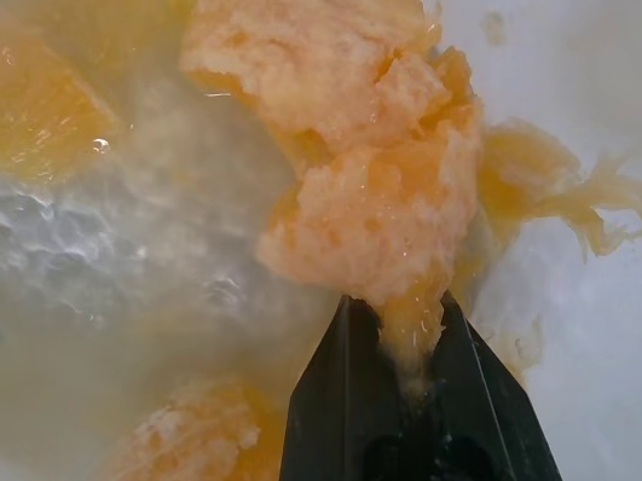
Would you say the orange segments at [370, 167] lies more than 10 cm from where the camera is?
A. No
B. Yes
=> A
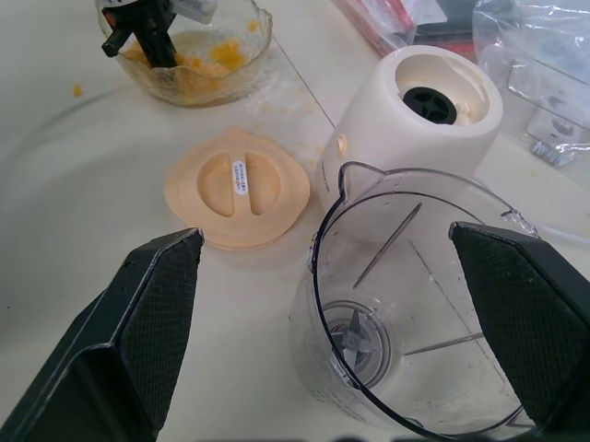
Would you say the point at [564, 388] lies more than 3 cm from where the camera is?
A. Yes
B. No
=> A
